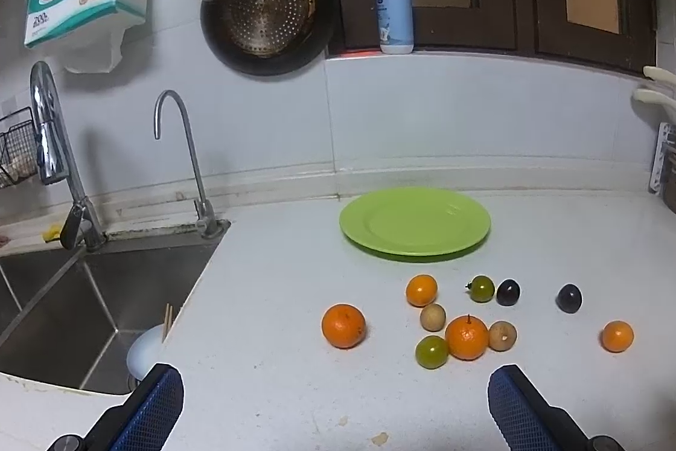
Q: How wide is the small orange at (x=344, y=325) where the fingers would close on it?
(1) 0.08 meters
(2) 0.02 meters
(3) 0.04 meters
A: (3)
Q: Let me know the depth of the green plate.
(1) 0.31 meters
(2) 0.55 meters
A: (2)
